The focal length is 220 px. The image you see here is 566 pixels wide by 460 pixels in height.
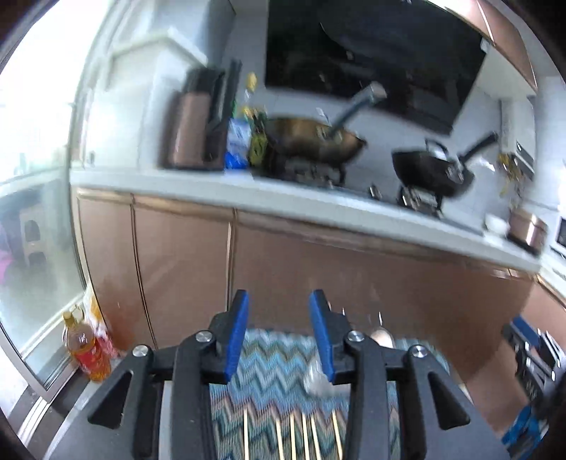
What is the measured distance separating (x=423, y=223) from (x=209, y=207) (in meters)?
0.43

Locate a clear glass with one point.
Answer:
(316, 380)

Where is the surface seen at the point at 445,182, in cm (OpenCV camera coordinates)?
(48.7, -16.4, 48.9)

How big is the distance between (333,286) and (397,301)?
172 millimetres

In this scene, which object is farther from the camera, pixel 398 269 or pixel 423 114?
pixel 423 114

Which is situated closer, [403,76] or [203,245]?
[203,245]

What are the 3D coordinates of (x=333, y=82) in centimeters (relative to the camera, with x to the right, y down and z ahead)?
(21.8, -63.4, 70.0)

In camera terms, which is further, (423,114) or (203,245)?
(423,114)

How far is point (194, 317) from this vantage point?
508 mm

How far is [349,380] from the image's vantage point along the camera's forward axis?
62 millimetres

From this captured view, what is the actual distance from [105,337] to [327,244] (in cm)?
90.2

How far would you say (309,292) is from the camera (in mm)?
451

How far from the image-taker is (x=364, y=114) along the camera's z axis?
0.80 meters

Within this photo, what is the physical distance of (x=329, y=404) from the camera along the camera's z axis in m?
0.32

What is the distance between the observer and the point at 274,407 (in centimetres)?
30.5

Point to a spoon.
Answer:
[384,335]

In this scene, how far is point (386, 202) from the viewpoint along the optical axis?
50.8cm

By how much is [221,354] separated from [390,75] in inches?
38.26

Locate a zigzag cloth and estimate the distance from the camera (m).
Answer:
[272,368], 0.393 m

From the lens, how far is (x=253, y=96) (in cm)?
81.7
